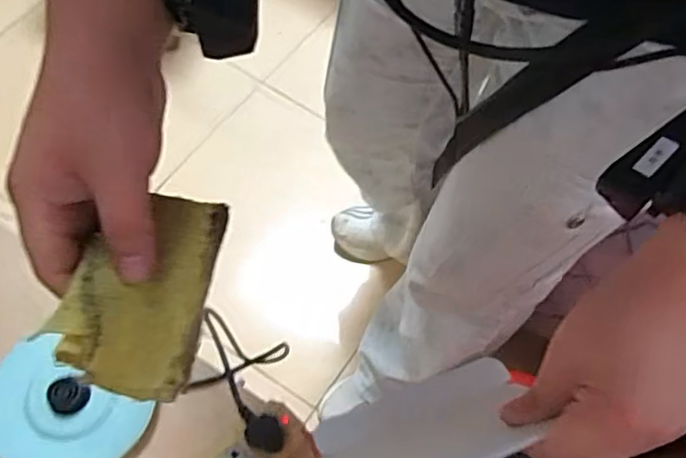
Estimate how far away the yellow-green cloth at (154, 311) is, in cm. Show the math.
Endpoints: (160, 194), (110, 393)
True size ~ 9.8 cm
Size in pixels = sqrt((160 - 110)**2 + (393 - 194)**2) = 205 px
Focal length ~ 610 px
Depth = focal length * true size / size in pixels = 610 * 9.8 / 205 = 29.2 cm
